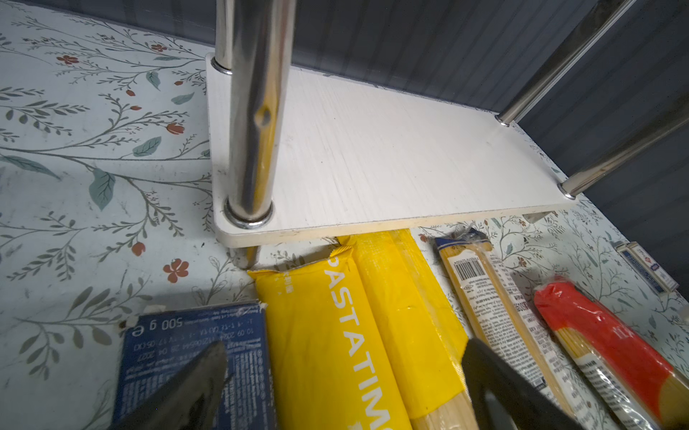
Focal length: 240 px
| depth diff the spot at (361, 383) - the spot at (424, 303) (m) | -0.051 |
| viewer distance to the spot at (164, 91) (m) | 0.272 |
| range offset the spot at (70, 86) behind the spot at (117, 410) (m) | 0.120 |
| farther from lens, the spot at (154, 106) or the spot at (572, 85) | spot at (572, 85) |
